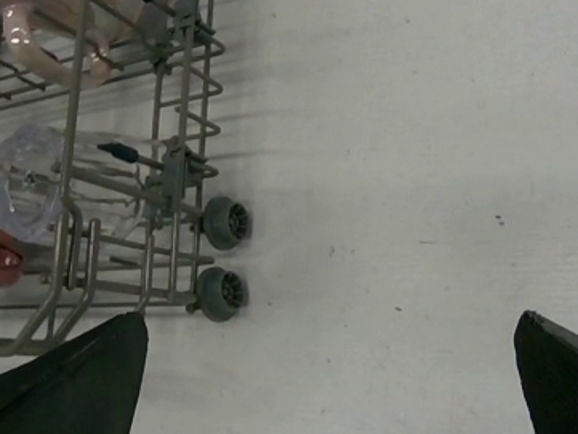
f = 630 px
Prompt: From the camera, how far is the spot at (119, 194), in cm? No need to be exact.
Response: 38

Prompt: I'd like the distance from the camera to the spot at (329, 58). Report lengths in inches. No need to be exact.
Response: 17

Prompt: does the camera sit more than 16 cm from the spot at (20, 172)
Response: yep

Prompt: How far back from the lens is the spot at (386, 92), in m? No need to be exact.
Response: 0.40

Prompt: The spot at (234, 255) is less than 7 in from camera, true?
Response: nope

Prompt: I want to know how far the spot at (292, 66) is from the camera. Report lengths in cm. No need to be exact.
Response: 44

